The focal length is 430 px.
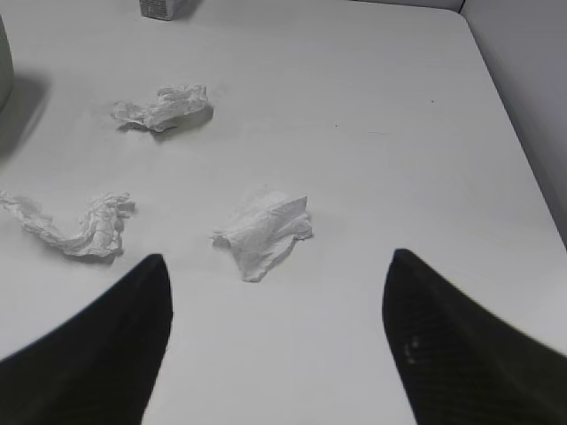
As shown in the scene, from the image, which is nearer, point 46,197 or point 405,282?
point 405,282

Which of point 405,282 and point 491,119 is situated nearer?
point 405,282

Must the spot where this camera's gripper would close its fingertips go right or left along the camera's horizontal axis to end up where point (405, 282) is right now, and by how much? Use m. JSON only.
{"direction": "right", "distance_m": 0.030}

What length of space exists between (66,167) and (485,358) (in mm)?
420

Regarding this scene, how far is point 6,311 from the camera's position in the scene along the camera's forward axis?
31.6 centimetres

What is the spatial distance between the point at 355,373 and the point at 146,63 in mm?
426

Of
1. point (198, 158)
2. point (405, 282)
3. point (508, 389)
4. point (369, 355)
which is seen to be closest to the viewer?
point (508, 389)

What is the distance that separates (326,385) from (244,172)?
0.209 m

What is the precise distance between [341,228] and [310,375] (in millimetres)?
130

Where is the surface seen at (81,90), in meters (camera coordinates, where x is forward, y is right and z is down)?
(0.491, -0.228, -0.118)

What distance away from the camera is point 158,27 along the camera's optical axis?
0.585m

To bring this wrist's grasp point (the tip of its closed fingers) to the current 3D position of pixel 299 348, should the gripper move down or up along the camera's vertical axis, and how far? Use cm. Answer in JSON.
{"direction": "down", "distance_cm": 8.3}

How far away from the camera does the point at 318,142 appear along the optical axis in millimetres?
456

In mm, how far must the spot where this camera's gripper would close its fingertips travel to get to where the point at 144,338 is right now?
38

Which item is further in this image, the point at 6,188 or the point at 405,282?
the point at 6,188

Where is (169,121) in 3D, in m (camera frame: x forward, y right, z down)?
(0.458, -0.122, -0.079)

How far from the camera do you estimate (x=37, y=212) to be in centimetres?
37.2

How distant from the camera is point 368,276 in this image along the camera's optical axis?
0.354m

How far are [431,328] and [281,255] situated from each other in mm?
269

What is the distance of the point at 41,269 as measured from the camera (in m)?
0.341

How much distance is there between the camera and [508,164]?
1.470 feet

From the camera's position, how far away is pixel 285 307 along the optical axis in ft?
1.086

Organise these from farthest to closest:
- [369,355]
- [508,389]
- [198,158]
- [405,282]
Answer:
1. [198,158]
2. [369,355]
3. [405,282]
4. [508,389]

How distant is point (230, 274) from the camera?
347 mm

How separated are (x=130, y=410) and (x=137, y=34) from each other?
567 mm

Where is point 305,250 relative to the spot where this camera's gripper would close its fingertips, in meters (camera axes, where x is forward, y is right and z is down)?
(0.245, 0.018, 0.020)

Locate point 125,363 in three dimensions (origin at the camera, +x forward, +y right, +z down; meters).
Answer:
(0.089, -0.032, 0.034)
